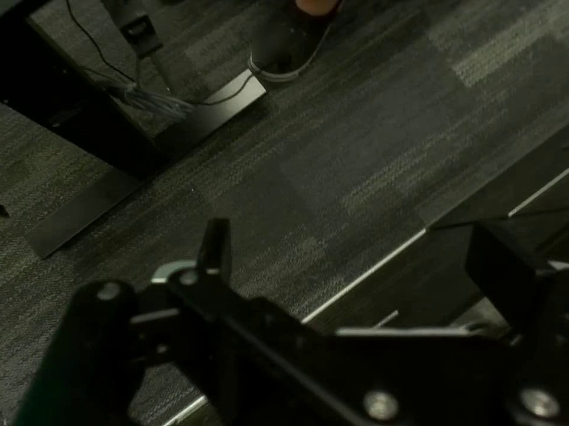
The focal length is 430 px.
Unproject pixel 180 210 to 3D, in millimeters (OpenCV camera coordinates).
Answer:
(-262, -7, 1085)

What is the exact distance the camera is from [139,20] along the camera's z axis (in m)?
0.321

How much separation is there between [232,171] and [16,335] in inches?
26.46

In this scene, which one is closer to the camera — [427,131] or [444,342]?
[444,342]

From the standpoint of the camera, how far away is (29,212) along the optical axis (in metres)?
1.075

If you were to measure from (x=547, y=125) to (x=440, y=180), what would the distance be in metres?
0.315

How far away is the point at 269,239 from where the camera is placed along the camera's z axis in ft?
3.575

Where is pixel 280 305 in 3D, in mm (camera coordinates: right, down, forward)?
(-10, 229, 1078)

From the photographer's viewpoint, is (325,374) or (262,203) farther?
(262,203)

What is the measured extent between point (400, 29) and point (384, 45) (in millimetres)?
60

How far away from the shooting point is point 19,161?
1084mm

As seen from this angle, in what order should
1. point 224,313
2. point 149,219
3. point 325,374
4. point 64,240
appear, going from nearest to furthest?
point 325,374 → point 224,313 → point 64,240 → point 149,219

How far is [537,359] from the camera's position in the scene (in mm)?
78

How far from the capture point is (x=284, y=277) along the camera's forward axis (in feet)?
3.556

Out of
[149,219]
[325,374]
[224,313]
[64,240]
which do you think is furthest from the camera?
[149,219]

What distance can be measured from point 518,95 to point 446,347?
4.070ft

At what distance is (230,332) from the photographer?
9.0 cm

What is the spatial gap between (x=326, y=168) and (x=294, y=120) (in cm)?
14.8

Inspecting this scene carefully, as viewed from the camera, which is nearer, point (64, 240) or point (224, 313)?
point (224, 313)

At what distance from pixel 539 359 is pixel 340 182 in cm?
104.1

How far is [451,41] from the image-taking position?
1.147 meters

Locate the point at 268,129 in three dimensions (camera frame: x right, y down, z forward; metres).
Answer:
(-0.041, -0.214, 1.111)

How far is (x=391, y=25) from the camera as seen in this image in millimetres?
1145
